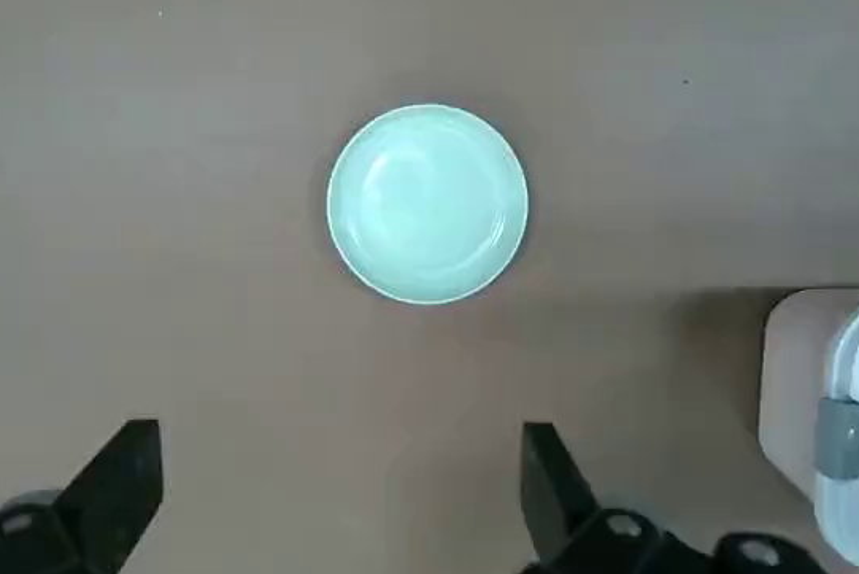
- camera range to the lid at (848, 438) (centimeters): 48.1
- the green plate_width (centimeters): 20.1
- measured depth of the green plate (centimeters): 63.2
